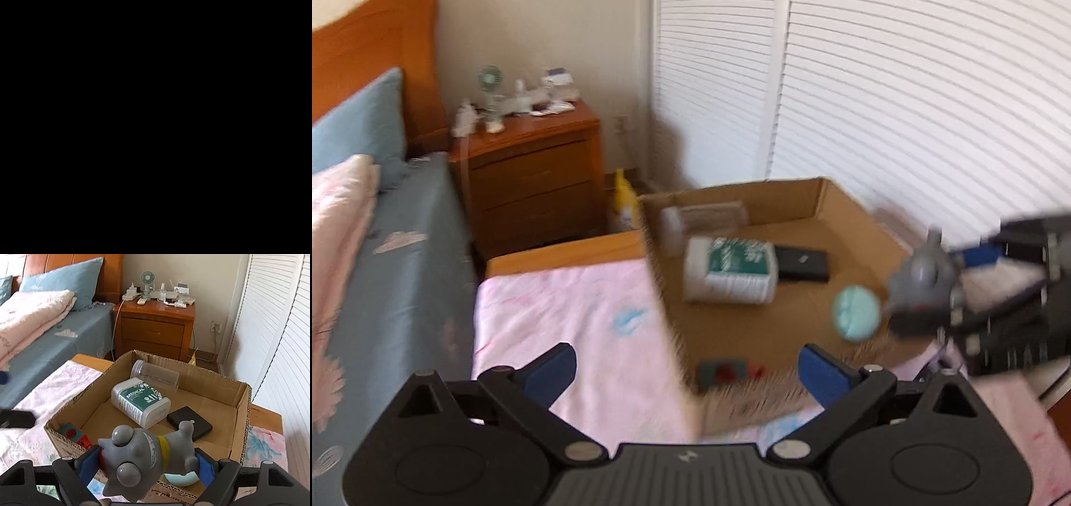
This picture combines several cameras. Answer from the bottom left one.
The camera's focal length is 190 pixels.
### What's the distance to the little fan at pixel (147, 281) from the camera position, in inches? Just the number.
45.8

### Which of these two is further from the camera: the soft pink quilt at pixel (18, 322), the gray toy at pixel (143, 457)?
soft pink quilt

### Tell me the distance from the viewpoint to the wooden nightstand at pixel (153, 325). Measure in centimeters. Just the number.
110.9

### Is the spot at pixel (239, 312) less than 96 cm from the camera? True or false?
False

